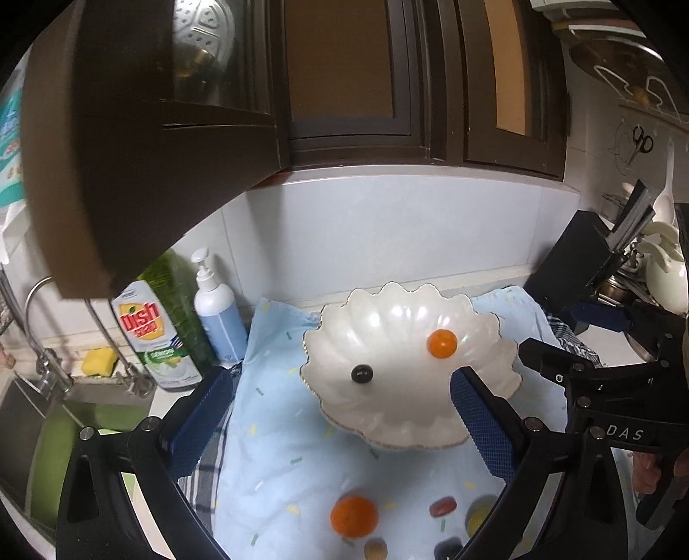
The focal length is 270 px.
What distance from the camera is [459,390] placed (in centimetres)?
9.7

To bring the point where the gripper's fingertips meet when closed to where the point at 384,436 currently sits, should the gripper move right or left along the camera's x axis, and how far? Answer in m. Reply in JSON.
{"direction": "right", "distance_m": 0.045}

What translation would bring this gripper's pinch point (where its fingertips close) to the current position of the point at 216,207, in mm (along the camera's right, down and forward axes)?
(-79, -89, 20)

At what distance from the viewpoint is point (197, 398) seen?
0.261ft

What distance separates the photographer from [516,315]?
1.371ft

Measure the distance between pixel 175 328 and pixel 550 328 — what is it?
61.5cm

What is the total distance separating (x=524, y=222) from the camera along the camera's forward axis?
42.7 cm

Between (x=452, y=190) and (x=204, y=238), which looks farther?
(x=452, y=190)

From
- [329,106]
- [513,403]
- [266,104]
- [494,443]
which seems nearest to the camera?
[494,443]

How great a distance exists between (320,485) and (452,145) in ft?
1.78

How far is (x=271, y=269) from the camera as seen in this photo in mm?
386

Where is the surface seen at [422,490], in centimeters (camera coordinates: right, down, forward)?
(8.7, 21.1, 21.4)

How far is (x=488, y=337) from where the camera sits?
33.7 centimetres

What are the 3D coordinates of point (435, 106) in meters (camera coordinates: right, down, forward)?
(0.173, -0.342, 0.375)

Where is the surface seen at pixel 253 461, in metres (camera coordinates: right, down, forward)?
(-0.100, 0.194, 0.249)

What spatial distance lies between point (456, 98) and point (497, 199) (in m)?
0.20

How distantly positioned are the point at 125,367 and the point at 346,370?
364 millimetres

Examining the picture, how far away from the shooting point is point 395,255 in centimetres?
41.6

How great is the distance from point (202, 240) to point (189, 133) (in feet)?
0.84

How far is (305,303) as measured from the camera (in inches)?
16.91

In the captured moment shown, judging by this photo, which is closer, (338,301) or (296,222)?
(296,222)

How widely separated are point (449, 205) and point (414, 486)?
15.55 inches

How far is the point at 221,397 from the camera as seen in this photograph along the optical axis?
9.3cm

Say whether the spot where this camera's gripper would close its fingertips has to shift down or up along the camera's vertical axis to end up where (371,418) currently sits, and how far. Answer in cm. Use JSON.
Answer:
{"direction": "down", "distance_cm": 11.5}

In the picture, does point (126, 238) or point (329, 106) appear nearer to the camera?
point (126, 238)

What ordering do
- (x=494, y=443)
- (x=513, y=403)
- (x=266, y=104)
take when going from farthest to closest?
(x=513, y=403) > (x=266, y=104) > (x=494, y=443)

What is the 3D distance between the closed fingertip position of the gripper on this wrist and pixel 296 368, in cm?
26.4
